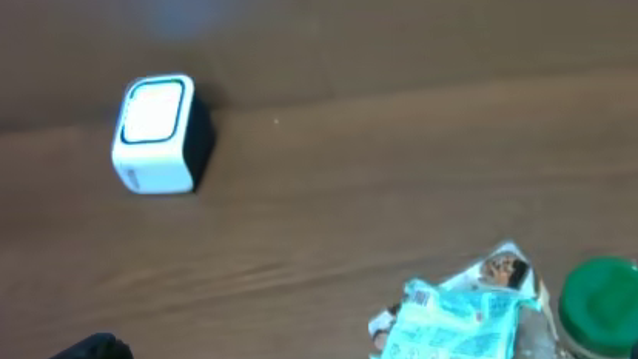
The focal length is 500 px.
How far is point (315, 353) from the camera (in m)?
0.437
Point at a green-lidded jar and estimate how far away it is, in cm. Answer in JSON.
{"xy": [611, 305], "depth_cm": 33.4}
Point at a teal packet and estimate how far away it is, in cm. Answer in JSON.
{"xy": [452, 333], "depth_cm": 37.4}
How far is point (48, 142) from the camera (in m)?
0.716
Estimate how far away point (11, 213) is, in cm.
62.6
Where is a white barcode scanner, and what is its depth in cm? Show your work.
Position in the image: (165, 133)
Edges: (162, 76), (162, 193)
Size in pixels = 193 - 76 = 117 px
Physical size ≈ 14.1 cm
Depth = focal length * physical size / size in pixels = 500 * 14.1 / 117 = 60.3 cm
